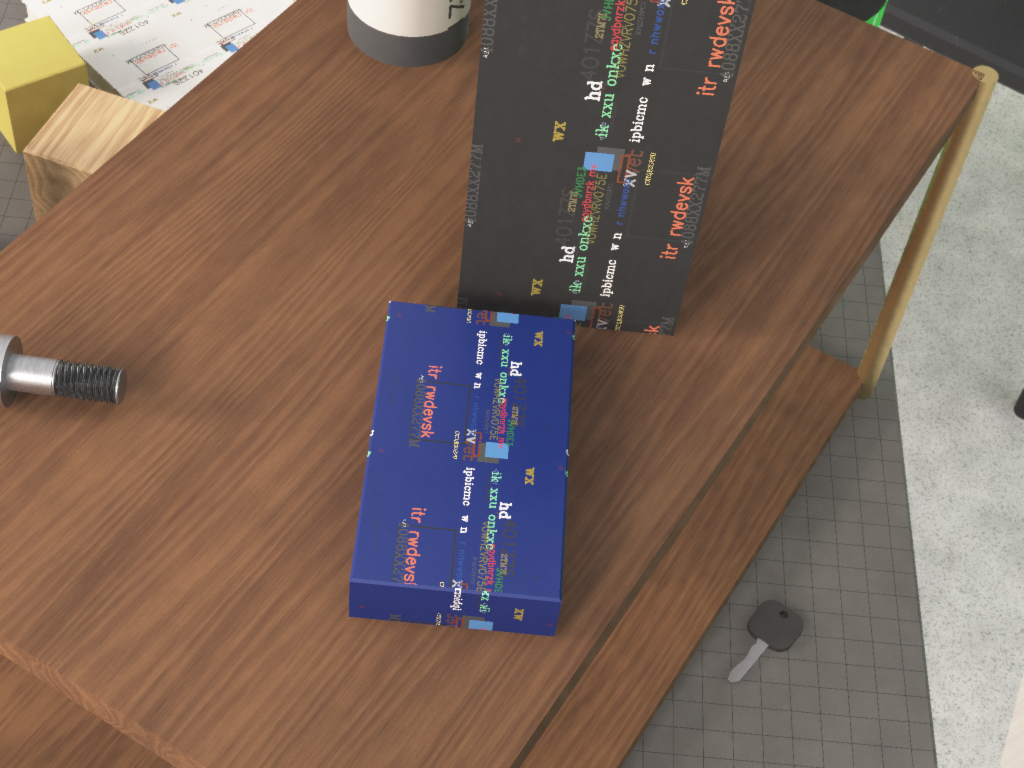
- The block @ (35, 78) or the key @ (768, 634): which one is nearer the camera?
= key
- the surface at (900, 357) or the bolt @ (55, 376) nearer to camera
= bolt @ (55, 376)
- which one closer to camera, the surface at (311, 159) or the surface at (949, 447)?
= surface at (311, 159)
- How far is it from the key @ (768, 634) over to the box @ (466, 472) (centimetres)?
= 27.9
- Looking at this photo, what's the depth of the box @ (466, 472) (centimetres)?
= 51.6
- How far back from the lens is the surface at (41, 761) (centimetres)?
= 67.2
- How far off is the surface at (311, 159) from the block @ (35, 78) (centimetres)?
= 31.0
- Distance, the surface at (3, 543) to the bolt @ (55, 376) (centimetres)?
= 5.5
